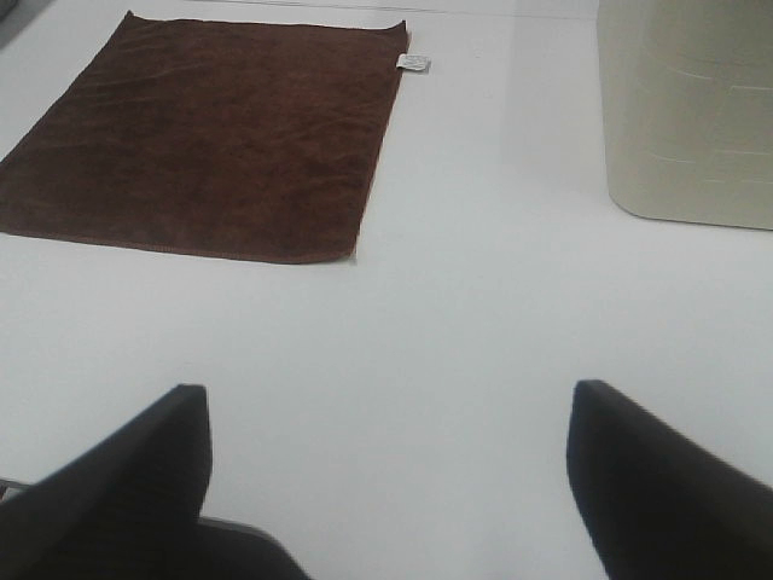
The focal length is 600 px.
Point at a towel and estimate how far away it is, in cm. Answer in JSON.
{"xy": [205, 127], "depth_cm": 53.9}
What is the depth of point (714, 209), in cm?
43.9
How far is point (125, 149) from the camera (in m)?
0.53
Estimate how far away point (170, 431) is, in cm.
9.9
